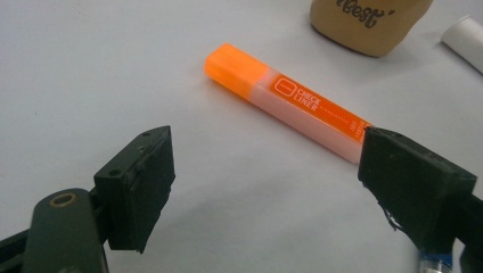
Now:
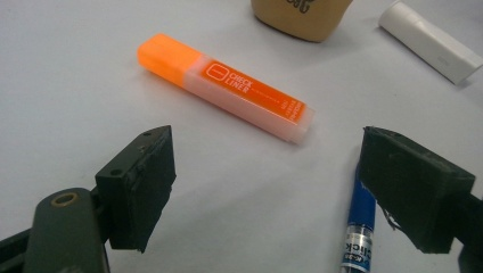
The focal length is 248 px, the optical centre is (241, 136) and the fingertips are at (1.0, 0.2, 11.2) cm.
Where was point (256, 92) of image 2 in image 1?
[325, 111]
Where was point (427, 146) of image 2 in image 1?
out of view
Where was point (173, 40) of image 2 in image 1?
[240, 51]
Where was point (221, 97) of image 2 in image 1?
[289, 113]
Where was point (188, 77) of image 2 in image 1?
[256, 91]
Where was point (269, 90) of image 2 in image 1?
[337, 109]
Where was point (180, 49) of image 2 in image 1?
[247, 61]
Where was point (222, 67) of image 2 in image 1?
[290, 82]
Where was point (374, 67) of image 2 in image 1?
[437, 87]
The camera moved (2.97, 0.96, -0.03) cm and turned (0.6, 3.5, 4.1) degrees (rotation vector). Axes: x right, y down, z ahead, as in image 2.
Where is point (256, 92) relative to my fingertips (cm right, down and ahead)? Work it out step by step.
In image 1: (325, 111)
Lens distortion: small
Without the rotation = (325, 111) rotated by (-0.6, -3.5, -4.1) degrees = (307, 109)
Shift in x = 307 - 256 = 51 px
Pixels from centre = 307 - 241 = 66 px
Depth = (focal length * move right - pixels from centre * move ahead) / shift = (248 * 2.97 - 66 * (-0.03)) / 51 = (736.56 - (-1.98)) / 51 = 738.54 / 51 = 14.5 cm
Right of the camera = (x - centre x) * depth / focal length = (256 - 241) * 14.5 / 248 = 0.9 cm
Down from the camera = (y - centre y) * depth / focal length = (92 - 136) * 14.5 / 248 = -2.6 cm
Offset = (right, down, depth) - fingertips = (0.9, -2.6, 14.5) - (1.0, 0.2, 11.2) = (-0.1, -2.8, 3.3) cm
Would closing now pinch that exact spot? no
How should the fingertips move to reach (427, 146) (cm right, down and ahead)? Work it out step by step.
In image 1: out of view, so can't triangulate
Depth by eye ≈ 16.1 cm
Right of the camera = (x - centre x) * depth / focal length = (427 - 241) * 16.1 / 248 = 12.1 cm
Down from the camera = (y - centre y) * depth / focal length = (146 - 136) * 16.1 / 248 = 0.6 cm
Offset = (right, down, depth) - fingertips = (12.1, 0.6, 16.1) - (1.0, 0.2, 11.2) = (11.1, 0.4, 4.9) cm
Would closing now pinch that exact spot? no
